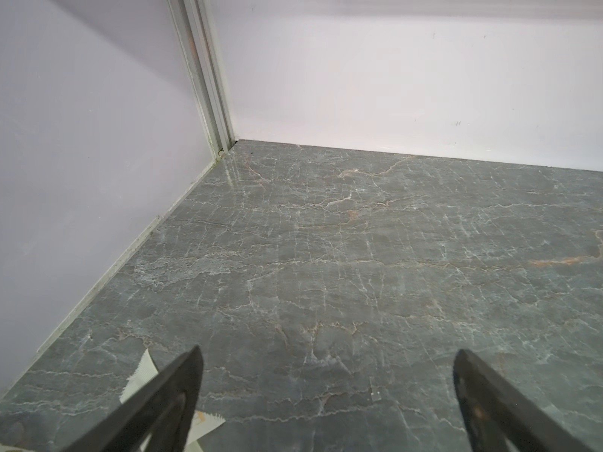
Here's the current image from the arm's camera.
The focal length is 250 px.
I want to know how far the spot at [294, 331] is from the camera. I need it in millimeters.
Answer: About 211 mm.
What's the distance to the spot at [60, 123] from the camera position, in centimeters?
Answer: About 24.9 cm.
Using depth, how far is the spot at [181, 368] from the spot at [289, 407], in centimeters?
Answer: About 11.5 cm.
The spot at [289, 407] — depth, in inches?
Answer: About 6.9 in.
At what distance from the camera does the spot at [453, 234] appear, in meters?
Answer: About 0.271 m.
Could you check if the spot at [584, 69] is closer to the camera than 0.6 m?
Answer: Yes.
